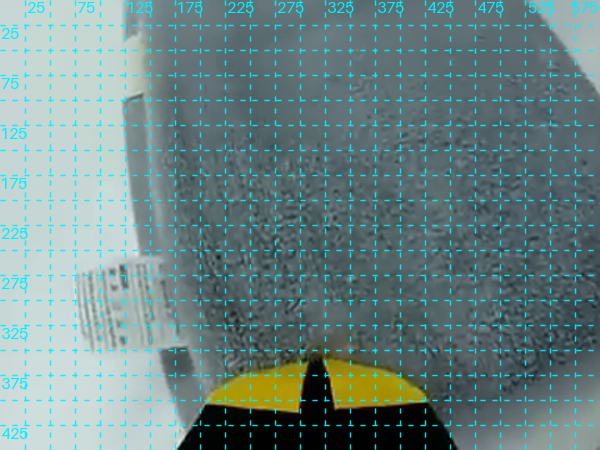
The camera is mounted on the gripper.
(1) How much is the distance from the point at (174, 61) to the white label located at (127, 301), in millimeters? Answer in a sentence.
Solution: The real-world distance between the point at (174, 61) and the white label located at (127, 301) is approximately 97 mm.
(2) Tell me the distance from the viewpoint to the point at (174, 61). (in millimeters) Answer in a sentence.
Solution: Measured from the camera, the point at (174, 61) is 157 mm away.
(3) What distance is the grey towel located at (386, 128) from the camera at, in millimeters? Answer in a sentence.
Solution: The camera is separated from the grey towel located at (386, 128) by 140 mm.
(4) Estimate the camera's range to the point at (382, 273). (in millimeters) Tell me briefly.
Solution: The depth of the point at (382, 273) is 123 mm.
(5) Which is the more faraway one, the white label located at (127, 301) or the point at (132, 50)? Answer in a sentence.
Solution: In terms of distance to the camera, between the white label located at (127, 301) and the point at (132, 50) the larger belongs to the point at (132, 50).
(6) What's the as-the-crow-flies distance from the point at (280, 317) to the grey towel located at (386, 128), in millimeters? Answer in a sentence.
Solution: The grey towel located at (386, 128) lies at a distance from the point at (280, 317) of about 73 mm.
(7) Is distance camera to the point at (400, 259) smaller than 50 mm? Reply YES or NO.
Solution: NO
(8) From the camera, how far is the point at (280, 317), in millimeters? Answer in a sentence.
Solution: Seen from the camera, the point at (280, 317) lies at a depth of 120 mm.
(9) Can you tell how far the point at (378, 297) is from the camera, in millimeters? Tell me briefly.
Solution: The scene depth at the point at (378, 297) is 120 mm.
